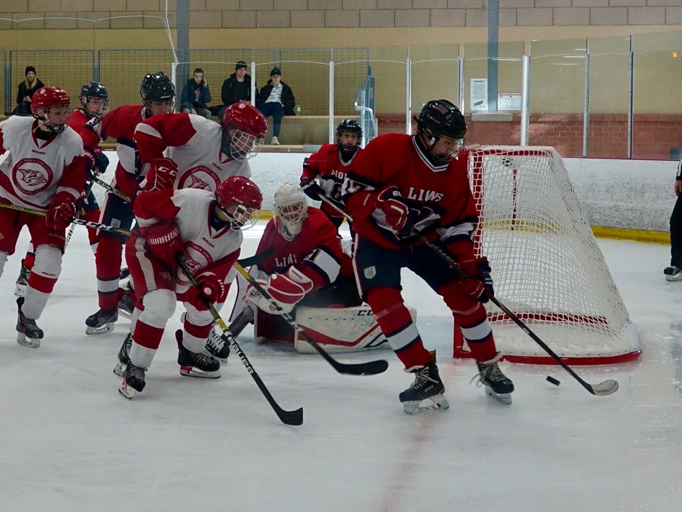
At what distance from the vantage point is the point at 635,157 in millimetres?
16215

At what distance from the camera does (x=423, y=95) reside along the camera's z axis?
18.9 metres

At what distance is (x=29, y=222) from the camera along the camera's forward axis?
8.01 metres

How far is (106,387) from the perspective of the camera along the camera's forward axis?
6741mm

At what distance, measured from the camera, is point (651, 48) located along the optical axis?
1640cm

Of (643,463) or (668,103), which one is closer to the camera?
(643,463)

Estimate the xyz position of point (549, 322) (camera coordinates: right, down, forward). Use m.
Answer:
(0.86, 0.28, 8.18)

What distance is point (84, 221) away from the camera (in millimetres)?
8126

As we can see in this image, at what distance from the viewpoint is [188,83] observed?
19.9 meters

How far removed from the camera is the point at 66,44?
22.1 meters

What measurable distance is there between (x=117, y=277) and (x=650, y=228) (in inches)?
311

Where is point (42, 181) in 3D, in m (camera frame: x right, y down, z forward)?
(-1.19, -0.30, 7.92)

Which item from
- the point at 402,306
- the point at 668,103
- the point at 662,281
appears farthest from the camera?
the point at 668,103

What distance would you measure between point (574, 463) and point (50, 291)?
10.8 feet

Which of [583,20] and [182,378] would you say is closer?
[182,378]

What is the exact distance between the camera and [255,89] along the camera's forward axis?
64.6 feet

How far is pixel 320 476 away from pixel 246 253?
8.82m

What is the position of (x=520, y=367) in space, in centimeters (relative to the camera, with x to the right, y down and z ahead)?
(67, 41, 737)

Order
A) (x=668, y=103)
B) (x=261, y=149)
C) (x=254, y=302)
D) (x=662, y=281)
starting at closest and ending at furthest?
(x=254, y=302)
(x=662, y=281)
(x=668, y=103)
(x=261, y=149)

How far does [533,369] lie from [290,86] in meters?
12.4

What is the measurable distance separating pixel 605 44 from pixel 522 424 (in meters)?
11.4

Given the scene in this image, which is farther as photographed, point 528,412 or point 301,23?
point 301,23

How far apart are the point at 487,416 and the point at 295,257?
2.09 m
